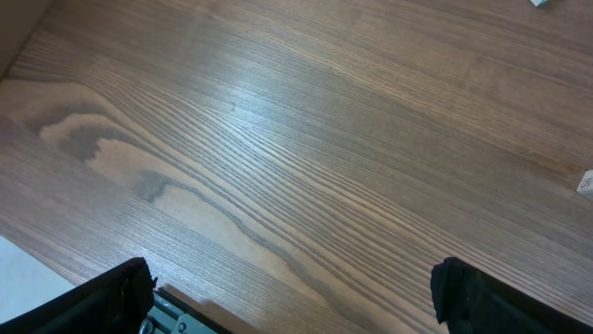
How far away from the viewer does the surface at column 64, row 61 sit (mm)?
469 mm
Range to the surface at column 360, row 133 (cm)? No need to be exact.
39 cm
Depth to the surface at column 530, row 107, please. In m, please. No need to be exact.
0.37 m
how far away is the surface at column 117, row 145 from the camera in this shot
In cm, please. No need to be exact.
43 cm
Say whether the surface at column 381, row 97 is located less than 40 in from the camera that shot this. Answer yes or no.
yes
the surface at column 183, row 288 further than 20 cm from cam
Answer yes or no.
yes
